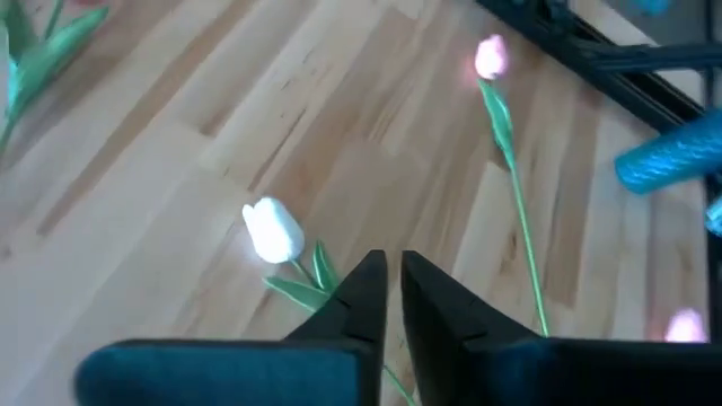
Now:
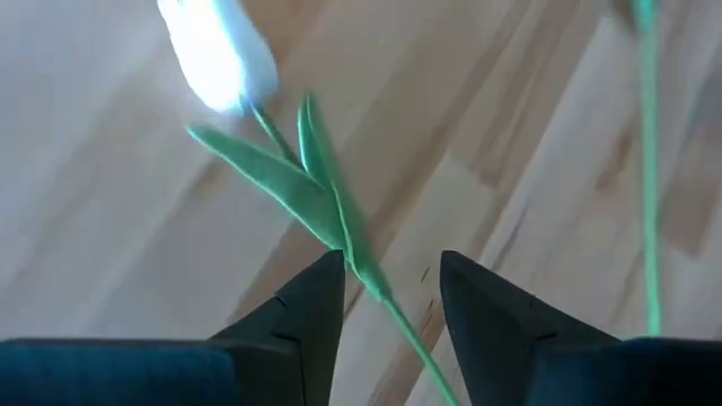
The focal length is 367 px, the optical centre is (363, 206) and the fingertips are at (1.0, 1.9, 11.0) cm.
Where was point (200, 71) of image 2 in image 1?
[266, 245]
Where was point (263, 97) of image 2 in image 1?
[298, 253]
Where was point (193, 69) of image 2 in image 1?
[261, 243]
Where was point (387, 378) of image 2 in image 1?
out of view
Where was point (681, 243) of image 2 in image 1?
[560, 300]
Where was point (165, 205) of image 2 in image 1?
[243, 323]
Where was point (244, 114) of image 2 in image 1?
[285, 261]
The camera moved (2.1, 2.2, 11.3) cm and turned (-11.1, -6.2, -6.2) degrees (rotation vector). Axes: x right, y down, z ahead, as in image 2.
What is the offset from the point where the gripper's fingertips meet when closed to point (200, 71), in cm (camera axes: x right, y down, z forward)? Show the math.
Match in image 1: (266, 245)
Lens distortion: small
With the camera's turn undone = (266, 245) rotated by (11.1, 6.2, 6.2) degrees = (308, 165)
Parallax in x = 308 - 200 = 108 px
Pixels from centre = 308 - 363 = -55 px
Depth = (focal length * move right - pixels from centre * move ahead) / parallax = (367 * 2.1 - (-55) * 11.3) / 108 = (770.7 - (-621.5)) / 108 = 1392.2 / 108 = 12.9 cm
Right of the camera = (x - centre x) * depth / focal length = (200 - 363) * 12.9 / 367 = -5.7 cm
Down from the camera = (y - centre y) * depth / focal length = (71 - 206) * 12.9 / 367 = -4.7 cm
From the fingertips = (right, down, depth) - fingertips = (-5.7, -4.7, 12.9) - (1.0, 1.9, 11.0) = (-6.7, -6.6, 1.9) cm
Between the fingers? no
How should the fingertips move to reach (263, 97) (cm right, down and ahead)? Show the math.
Match in image 1: (298, 253)
Lens distortion: small
With the camera's turn undone = (298, 253) rotated by (11.1, 6.2, 6.2) degrees = (338, 176)
Parallax in y = 176 - 97 = 79 px
Pixels from centre = 176 - 206 = -30 px
Depth = (focal length * move down - pixels from centre * move ahead) / parallax = (367 * 2.2 - (-30) * 11.3) / 79 = (807.4 - (-339)) / 79 = 1146.4 / 79 = 14.5 cm
Right of the camera = (x - centre x) * depth / focal length = (263 - 363) * 14.5 / 367 = -4.0 cm
Down from the camera = (y - centre y) * depth / focal length = (97 - 206) * 14.5 / 367 = -4.3 cm
From the fingertips = (right, down, depth) - fingertips = (-4.0, -4.3, 14.5) - (1.0, 1.9, 11.0) = (-5.0, -6.2, 3.5) cm
Between the fingers? no
